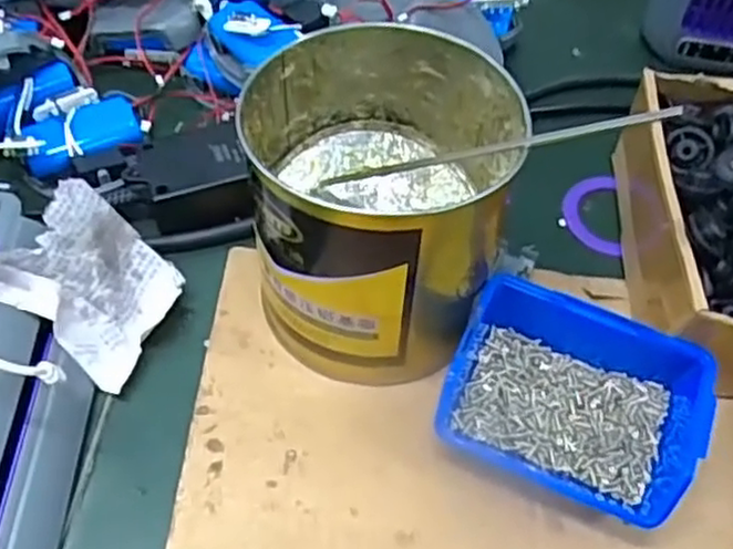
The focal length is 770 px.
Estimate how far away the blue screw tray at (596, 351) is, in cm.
35.8
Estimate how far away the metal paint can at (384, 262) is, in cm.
37.3
